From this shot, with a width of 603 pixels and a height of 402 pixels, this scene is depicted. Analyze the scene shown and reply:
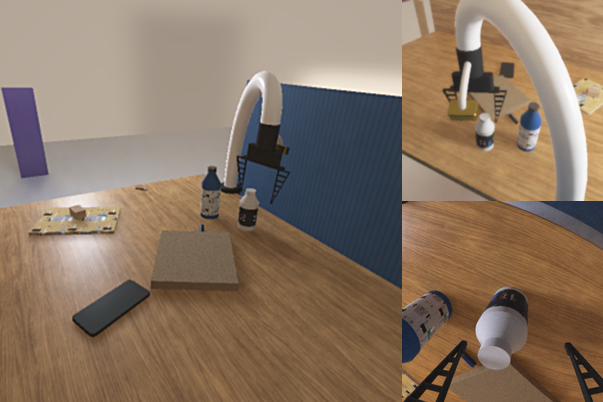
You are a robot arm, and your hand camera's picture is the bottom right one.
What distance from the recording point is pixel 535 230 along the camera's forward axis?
0.204m

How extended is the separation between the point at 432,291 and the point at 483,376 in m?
0.195

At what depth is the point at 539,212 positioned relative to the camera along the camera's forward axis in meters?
0.816

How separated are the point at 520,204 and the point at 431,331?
899mm

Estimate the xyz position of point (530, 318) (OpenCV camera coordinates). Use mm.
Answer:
(46, 29, 257)

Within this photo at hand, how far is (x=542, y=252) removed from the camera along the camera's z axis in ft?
0.701

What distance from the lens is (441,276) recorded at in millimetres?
255

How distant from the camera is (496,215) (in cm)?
20.4

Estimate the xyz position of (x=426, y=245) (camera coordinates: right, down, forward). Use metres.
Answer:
(-0.135, -0.093, 0.239)

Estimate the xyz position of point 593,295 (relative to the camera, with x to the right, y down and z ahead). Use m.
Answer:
(0.147, -0.008, 0.224)

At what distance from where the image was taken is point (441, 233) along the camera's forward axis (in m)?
0.227

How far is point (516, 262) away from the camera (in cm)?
22.6

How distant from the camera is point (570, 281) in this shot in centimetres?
22.2

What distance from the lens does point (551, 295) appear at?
0.236 m
